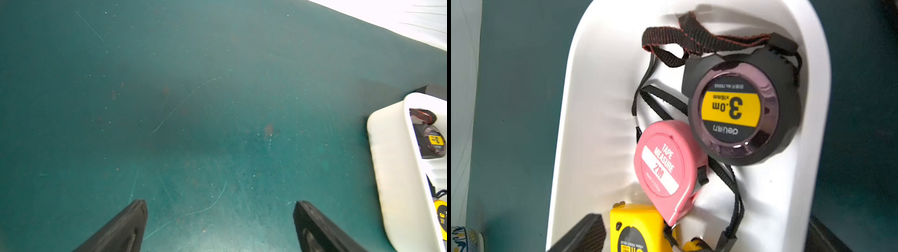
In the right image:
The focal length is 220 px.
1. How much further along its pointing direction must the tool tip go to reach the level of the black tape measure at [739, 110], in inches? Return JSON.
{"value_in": 1.5}
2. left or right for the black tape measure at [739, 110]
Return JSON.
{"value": "right"}
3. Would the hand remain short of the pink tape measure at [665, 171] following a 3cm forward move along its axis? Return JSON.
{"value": true}
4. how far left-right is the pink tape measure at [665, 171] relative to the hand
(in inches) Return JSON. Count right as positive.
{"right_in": -0.9}
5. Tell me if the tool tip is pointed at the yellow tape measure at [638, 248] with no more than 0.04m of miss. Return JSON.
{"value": false}
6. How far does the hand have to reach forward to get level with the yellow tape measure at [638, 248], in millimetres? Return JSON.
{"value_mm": 37}
